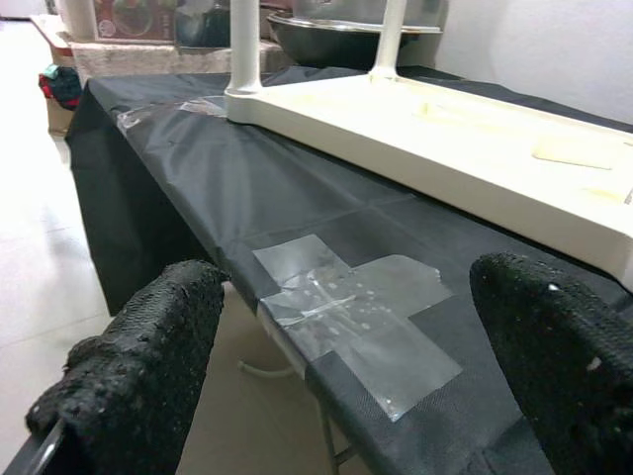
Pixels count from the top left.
What's the range from the camera to the spot at (44, 27) (cm)? No need to be exact. -> About 114 cm.
12 cm — is the spot at (157, 386) closer than that to the camera? -> yes
What's the range from the camera to the spot at (429, 314) (cm)? No need to be exact. -> I'd say 26 cm.
